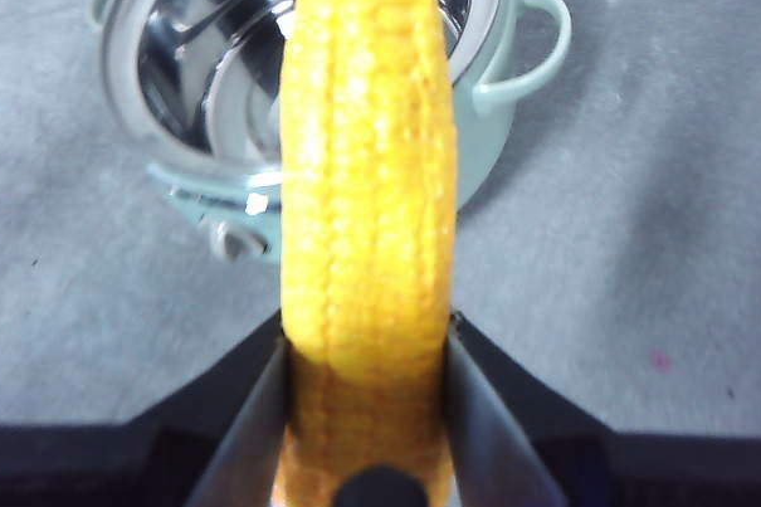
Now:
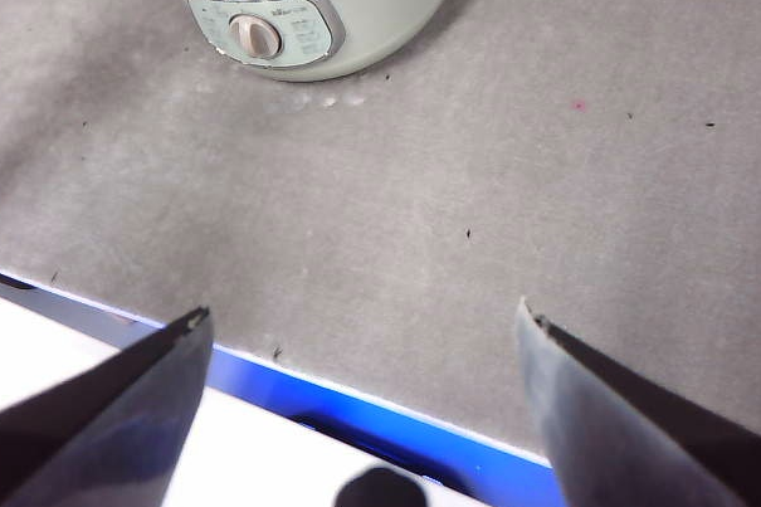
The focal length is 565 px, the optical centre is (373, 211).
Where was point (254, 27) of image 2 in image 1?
[230, 235]
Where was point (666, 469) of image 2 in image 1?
on the gripper
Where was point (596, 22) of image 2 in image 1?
[691, 232]
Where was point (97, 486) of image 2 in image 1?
on the gripper
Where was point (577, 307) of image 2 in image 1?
out of view
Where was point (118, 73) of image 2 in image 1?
[81, 198]
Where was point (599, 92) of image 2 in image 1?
[689, 345]
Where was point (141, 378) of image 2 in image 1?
on the gripper
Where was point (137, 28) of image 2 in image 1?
[110, 137]
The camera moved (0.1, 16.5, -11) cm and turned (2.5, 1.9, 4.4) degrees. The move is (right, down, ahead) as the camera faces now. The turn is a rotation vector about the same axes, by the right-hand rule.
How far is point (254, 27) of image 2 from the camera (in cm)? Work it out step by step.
Same point in image 1: (230, 235)
Lens distortion: small
Corrected for the turn = (230, 235) rotated by (-2.5, -1.9, -4.4) degrees = (213, 272)
Disparity in y = 272 - 27 = 245 px
Pixels from centre = 272 - 211 = 61 px
Depth = (focal length · move down - pixels from centre · move ahead) / disparity = (565 · 16.5 - 61 · (-11)) / 245 = (9322.5 - (-671)) / 245 = 9993.5 / 245 = 40.8 cm
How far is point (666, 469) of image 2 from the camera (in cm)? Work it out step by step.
Same point in image 1: it moves with the camera, so can't triangulate
Estimated depth ≈ 8.0 cm
